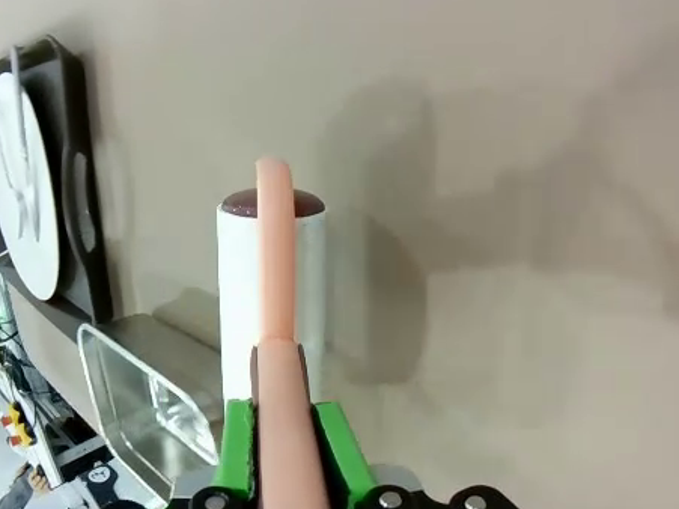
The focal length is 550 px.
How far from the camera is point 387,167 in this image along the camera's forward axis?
0.734 feet

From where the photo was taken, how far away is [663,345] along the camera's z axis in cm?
16.1

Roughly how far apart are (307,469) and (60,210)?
428 millimetres

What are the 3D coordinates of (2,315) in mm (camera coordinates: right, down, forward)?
(-1139, 192, 1591)

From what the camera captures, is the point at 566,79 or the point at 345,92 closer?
the point at 566,79

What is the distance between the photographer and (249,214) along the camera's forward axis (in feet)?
0.621

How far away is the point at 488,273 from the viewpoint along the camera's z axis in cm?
20.4

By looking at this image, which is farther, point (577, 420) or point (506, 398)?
point (506, 398)

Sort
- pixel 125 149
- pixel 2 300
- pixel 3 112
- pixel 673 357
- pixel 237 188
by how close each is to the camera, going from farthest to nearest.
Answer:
1. pixel 2 300
2. pixel 3 112
3. pixel 125 149
4. pixel 237 188
5. pixel 673 357

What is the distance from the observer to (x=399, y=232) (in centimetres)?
22.8

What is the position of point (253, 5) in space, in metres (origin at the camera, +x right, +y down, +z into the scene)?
(-0.041, -0.125, 0.250)

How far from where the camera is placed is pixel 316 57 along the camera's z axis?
23.3cm

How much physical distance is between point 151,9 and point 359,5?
0.169m

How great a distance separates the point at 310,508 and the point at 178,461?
0.342 m

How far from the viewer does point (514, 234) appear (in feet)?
0.631

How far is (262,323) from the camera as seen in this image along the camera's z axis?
174mm

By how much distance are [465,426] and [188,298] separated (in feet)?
0.699

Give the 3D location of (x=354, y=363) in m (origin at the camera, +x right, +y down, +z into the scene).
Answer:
(0.008, 0.054, 0.266)

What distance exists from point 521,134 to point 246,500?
146mm

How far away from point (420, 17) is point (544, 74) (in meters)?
0.054

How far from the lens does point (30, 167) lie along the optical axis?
49.2cm

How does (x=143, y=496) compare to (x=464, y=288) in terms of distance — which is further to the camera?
(x=143, y=496)

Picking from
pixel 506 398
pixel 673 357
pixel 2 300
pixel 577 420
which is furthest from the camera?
pixel 2 300
